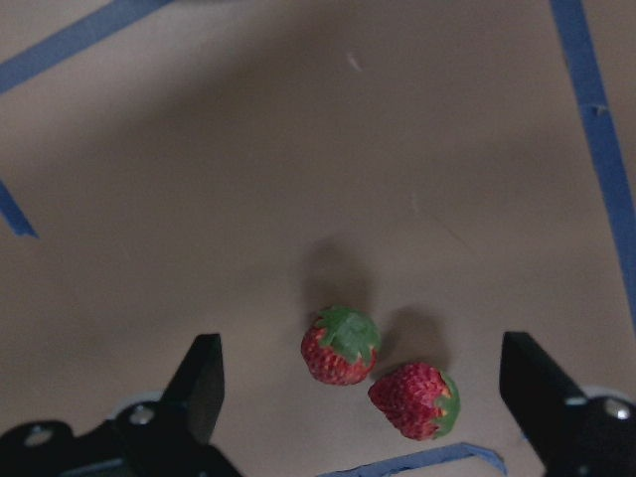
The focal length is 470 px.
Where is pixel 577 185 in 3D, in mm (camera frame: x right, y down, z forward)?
(97, -20, 178)

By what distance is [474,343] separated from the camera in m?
0.207

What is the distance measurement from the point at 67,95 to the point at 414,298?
166 millimetres

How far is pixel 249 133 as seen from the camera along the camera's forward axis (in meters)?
0.184

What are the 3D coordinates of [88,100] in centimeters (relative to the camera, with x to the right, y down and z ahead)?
(-9.5, -5.4, 18.6)

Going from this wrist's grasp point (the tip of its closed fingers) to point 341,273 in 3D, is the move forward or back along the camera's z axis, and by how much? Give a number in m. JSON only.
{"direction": "forward", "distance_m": 0.042}

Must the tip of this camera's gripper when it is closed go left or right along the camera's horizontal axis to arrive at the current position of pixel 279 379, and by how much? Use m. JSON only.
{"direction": "left", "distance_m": 0.034}

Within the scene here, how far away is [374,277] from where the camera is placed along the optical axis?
201 mm

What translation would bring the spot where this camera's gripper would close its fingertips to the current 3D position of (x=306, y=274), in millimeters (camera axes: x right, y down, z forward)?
(-20, -22, 44)

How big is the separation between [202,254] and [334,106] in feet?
0.282

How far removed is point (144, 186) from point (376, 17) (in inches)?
4.50

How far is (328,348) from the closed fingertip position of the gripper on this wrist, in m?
0.027

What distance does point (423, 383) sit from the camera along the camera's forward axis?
0.636ft

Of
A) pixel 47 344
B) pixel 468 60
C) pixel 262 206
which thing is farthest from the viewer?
pixel 47 344

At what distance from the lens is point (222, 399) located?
0.478ft

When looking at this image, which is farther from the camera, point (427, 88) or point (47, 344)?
point (47, 344)

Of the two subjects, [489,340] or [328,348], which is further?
[489,340]

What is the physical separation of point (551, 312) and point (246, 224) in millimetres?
135

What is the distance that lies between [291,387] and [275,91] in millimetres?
137

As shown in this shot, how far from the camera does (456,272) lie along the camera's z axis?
196 mm

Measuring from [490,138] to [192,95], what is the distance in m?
0.116

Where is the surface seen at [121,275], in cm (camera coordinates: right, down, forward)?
(-9.3, 1.8, 21.2)

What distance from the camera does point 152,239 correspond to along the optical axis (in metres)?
0.204

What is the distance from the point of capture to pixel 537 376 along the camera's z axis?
4.70 inches

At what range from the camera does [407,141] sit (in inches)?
7.04

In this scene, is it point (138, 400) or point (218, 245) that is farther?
point (138, 400)

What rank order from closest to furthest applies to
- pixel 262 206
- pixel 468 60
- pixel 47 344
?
1. pixel 468 60
2. pixel 262 206
3. pixel 47 344
